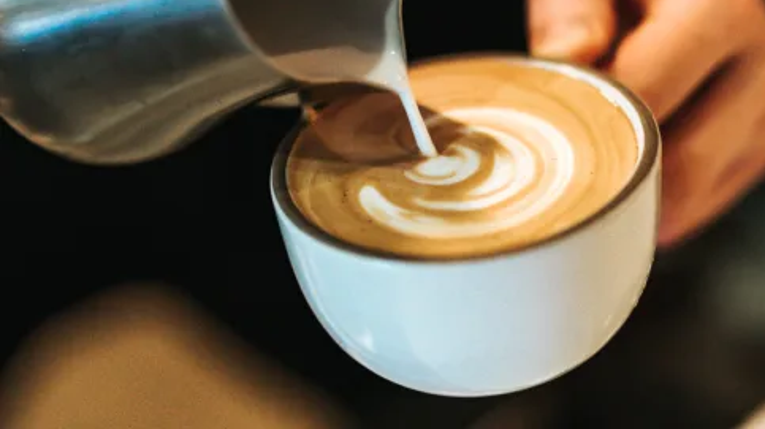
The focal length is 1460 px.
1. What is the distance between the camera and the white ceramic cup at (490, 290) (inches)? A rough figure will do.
13
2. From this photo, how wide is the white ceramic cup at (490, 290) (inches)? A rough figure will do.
3
